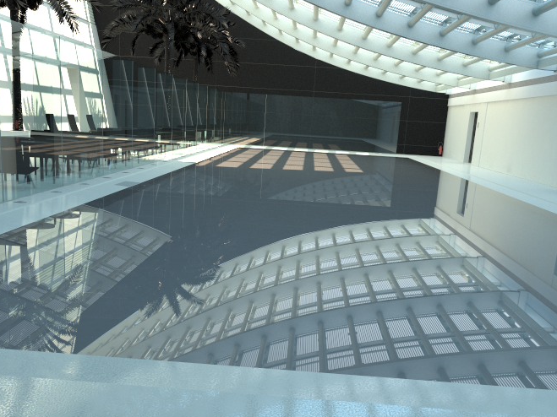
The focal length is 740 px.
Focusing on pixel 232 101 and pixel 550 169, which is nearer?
pixel 550 169

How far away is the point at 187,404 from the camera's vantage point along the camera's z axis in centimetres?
374

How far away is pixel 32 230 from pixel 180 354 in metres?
5.16

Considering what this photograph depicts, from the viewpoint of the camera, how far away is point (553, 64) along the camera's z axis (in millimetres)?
21218

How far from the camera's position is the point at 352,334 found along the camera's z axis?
17.8 feet

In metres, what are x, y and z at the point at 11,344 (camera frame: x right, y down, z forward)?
(-1.74, 0.88, 4.69)

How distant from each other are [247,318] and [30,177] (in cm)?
798

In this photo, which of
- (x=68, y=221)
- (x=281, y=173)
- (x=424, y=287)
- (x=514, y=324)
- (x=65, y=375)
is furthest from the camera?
(x=281, y=173)

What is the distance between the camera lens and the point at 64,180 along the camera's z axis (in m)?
14.3

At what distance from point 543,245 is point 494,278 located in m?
3.13

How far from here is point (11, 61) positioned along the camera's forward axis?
38.4 ft

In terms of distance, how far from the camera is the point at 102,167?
16959 mm

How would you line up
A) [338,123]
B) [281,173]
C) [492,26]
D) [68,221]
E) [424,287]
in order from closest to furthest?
[424,287]
[68,221]
[492,26]
[281,173]
[338,123]

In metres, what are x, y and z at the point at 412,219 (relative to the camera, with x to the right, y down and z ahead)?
(2.30, 0.19, 12.86)

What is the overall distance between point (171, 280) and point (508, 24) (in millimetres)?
12282

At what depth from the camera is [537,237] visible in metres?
11.5

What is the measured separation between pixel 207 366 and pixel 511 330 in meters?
2.68

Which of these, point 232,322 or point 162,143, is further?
point 162,143

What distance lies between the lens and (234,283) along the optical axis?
22.8 ft

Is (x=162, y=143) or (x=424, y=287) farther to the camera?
(x=162, y=143)

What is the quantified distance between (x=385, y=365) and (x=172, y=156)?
21.6 m

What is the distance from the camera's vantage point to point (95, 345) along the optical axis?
15.7 feet

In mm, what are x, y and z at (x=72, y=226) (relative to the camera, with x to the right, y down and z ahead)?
(-2709, 237, 9745)
